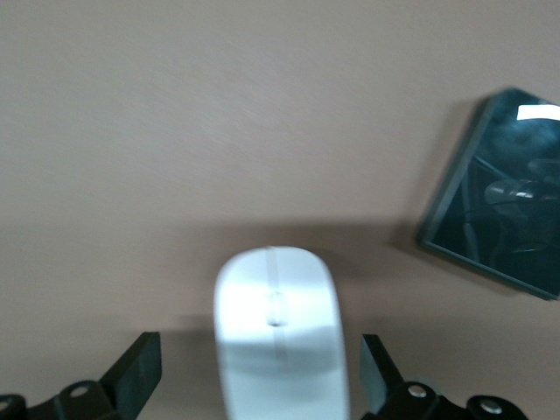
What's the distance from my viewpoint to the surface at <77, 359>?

19.1 cm

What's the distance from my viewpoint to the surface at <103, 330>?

18.9 cm

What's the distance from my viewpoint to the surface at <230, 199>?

18.0 cm

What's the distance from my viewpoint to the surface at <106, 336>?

18.9 cm

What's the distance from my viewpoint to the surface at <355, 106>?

17.4 cm

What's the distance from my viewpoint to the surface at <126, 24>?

17.1 cm

